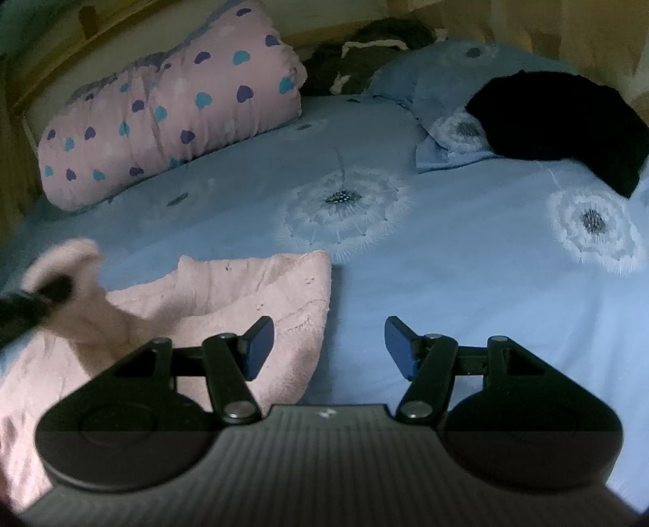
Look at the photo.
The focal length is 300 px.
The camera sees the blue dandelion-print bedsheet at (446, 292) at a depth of 23.4 centimeters.
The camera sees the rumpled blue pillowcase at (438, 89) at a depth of 52.8 centimeters.
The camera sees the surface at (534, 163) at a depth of 33.8 centimeters.
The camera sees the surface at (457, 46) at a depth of 64.2 centimeters.
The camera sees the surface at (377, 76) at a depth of 77.7 centimeters.
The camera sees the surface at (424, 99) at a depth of 55.8 centimeters.
